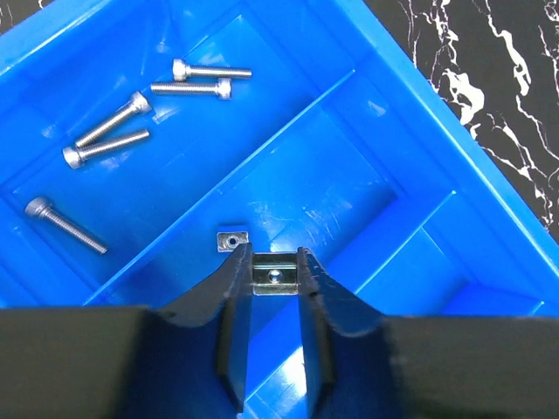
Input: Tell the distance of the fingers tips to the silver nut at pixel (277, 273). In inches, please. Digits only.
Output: 0.6
